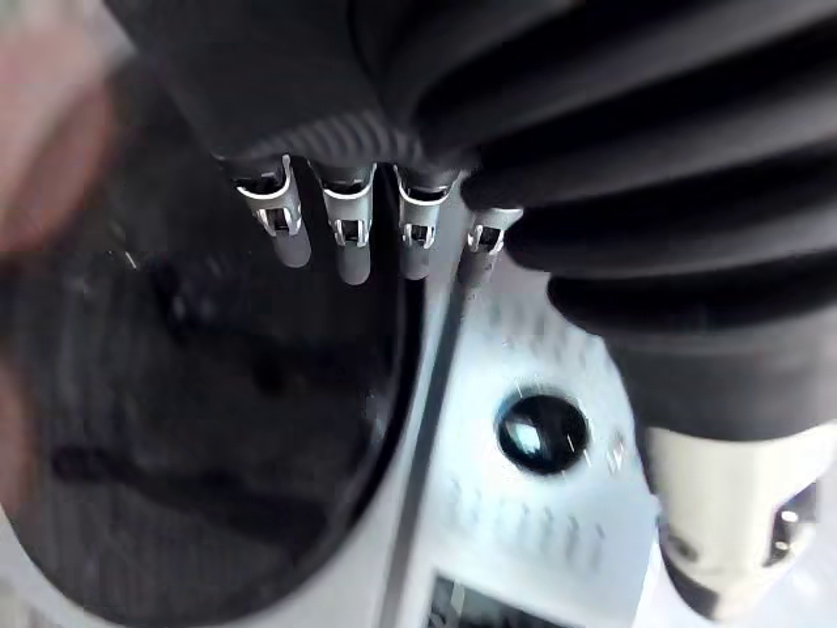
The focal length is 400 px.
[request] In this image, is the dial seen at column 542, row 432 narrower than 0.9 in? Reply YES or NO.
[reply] NO
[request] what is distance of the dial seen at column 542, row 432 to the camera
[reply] It's 0.195 m away.
